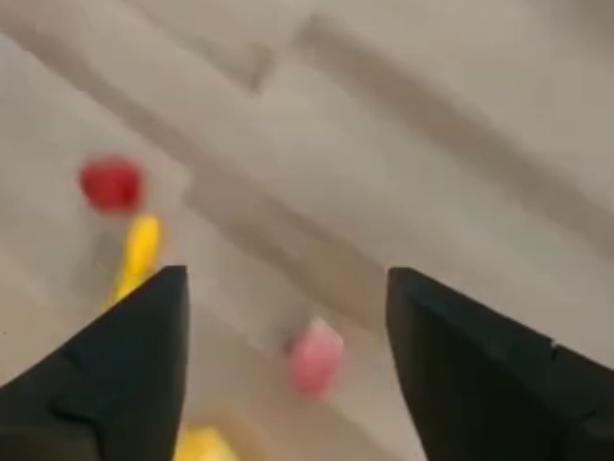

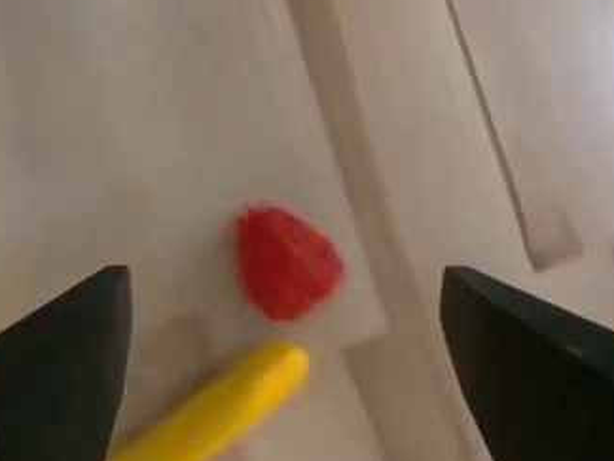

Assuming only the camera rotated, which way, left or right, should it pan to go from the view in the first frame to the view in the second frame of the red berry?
left
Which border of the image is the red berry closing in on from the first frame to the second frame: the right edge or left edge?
right edge
